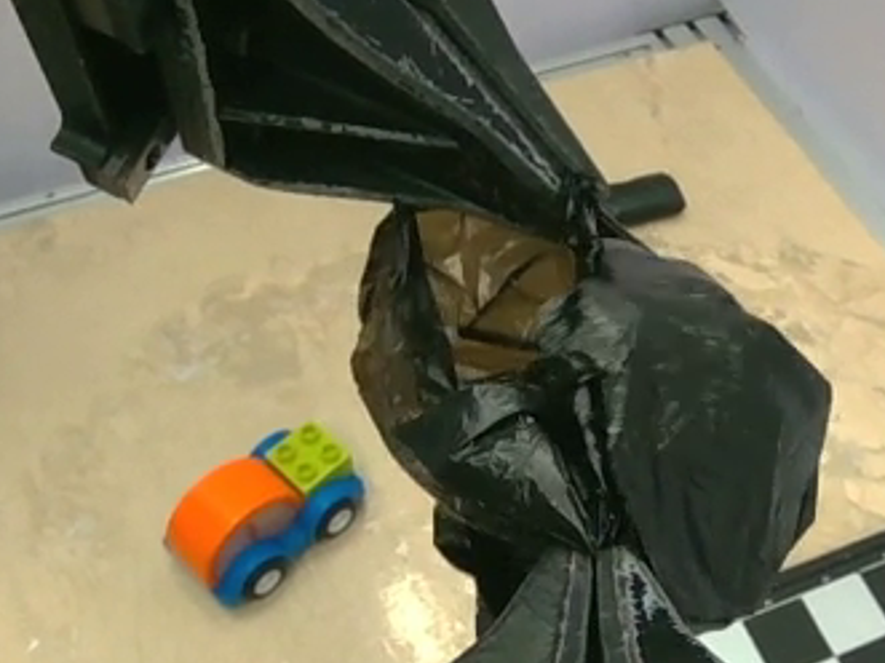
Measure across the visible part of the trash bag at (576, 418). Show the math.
Physical size: about 8.3 cm
Edge pixels: (366, 404), (822, 436)
Size in pixels = sqrt((822 - 366)^2 + (436 - 404)^2) = 457 px
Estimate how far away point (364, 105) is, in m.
0.207
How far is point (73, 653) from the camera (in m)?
0.515
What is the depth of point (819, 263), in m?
0.699
